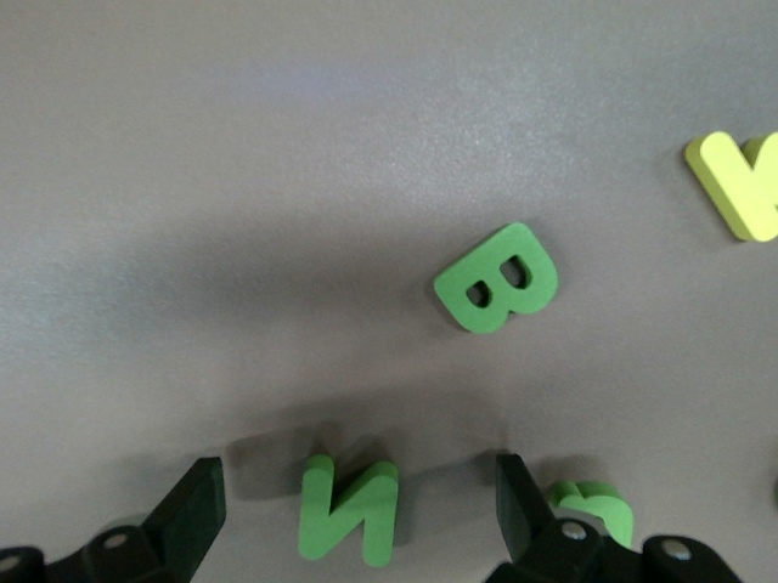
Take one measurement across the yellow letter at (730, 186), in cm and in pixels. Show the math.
True size ~ 2.6 cm
Opposite edges: (730, 135), (730, 230)
Size in pixels = 230 - 135 = 95 px
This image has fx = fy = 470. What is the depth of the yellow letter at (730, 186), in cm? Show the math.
Distance = focal length * true size / size in pixels = 470 * 2.6 / 95 = 12.9 cm
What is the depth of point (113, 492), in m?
0.153
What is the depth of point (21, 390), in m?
0.149
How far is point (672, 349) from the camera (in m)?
0.139
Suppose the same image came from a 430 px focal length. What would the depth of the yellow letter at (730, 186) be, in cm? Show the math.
Distance = focal length * true size / size in pixels = 430 * 2.6 / 95 = 11.8 cm
